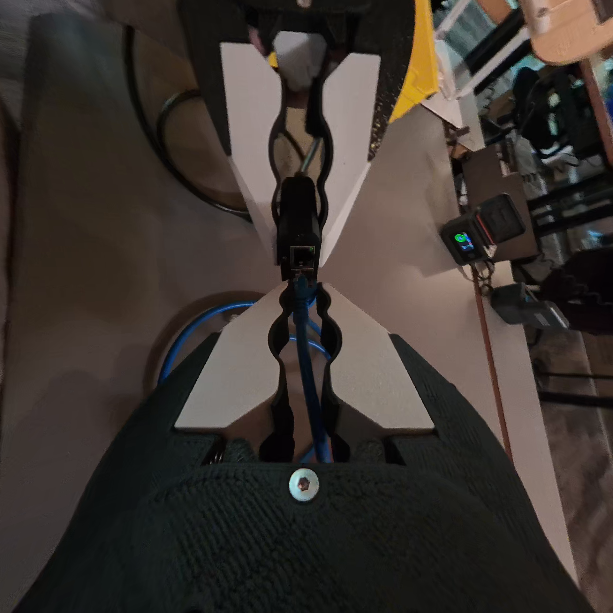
Of pixel <3, 310> and pixel <557, 16>, the one in front from the camera's view is pixel <3, 310>.
Pixel <476, 29> and pixel <383, 230> sit about 417.1 cm from each other.
Of pixel <143, 337> and pixel <496, 258>, the one nearer the lens is pixel <143, 337>.
As far as I can tell, pixel <476, 29> is 279.7 cm from the camera.
In camera coordinates, pixel <383, 230> has a depth of 36.4 cm.
In camera coordinates, pixel <451, 81> has a depth of 56.0 cm.
Going straight from pixel <557, 16> to pixel <451, 81> covers 20.9 cm.
